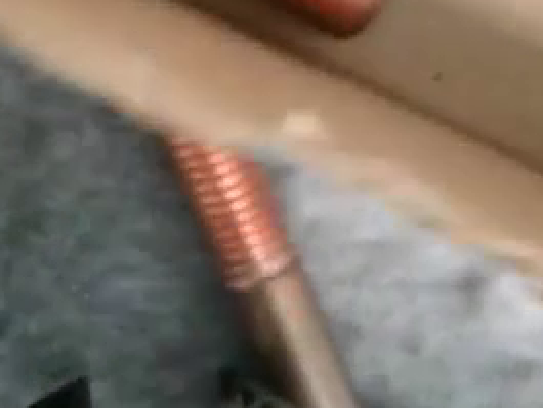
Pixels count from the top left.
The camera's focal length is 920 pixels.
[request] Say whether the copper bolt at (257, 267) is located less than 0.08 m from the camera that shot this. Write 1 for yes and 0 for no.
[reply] 0
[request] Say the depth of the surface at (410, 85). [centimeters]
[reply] approximately 11 cm
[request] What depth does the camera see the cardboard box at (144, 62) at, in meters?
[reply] approximately 0.07 m
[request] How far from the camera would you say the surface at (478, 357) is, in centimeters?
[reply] approximately 13 cm
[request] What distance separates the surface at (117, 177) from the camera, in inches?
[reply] approximately 4 in
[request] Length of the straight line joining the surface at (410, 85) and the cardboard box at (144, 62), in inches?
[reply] approximately 2 in
